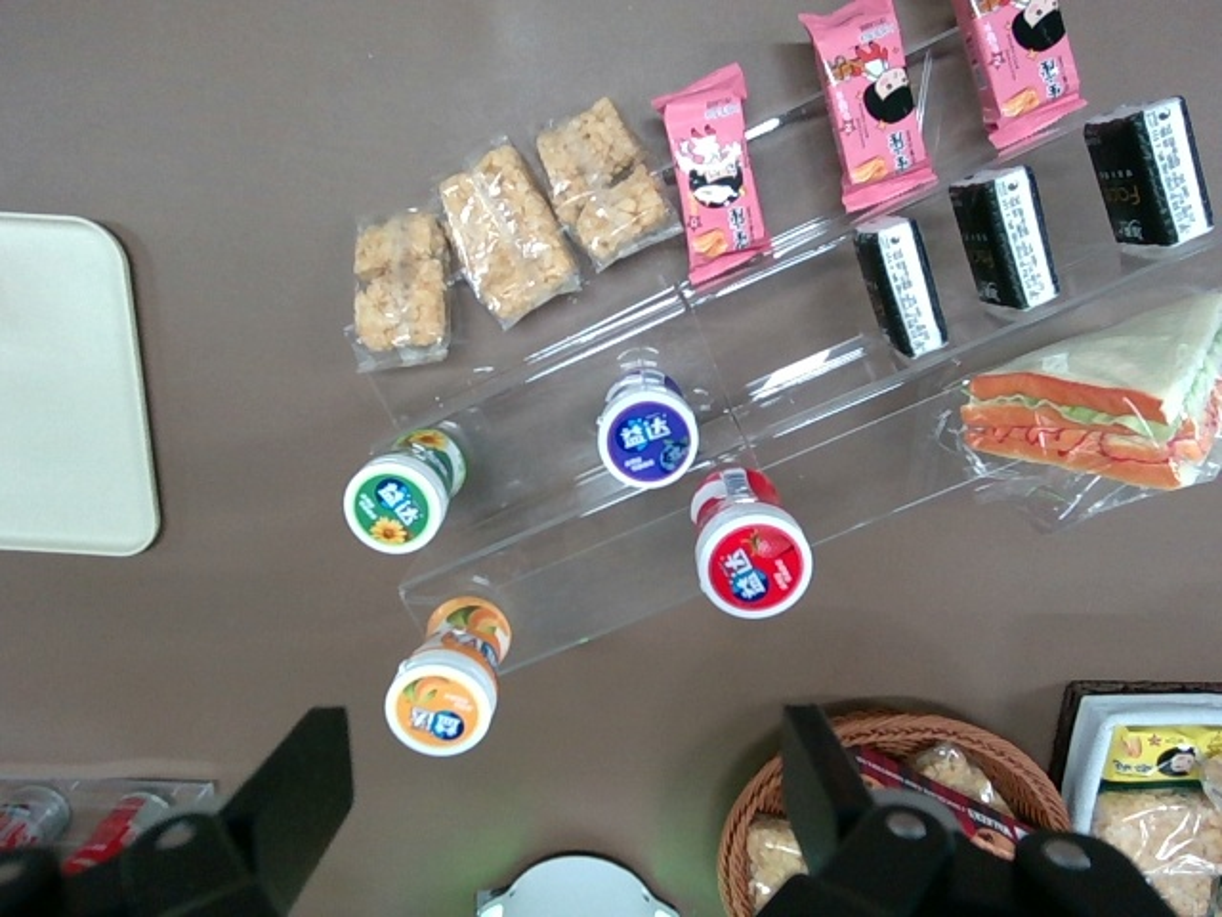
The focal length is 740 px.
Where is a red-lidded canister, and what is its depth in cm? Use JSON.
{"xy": [751, 554], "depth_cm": 34.8}
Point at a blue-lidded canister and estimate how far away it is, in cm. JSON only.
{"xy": [648, 428], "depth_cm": 39.8}
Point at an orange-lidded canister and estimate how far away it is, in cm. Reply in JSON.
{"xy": [445, 692], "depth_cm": 37.2}
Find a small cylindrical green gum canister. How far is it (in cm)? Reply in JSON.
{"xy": [403, 495], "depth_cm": 41.0}
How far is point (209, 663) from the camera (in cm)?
63.6
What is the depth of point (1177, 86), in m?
0.496
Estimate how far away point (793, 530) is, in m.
0.344
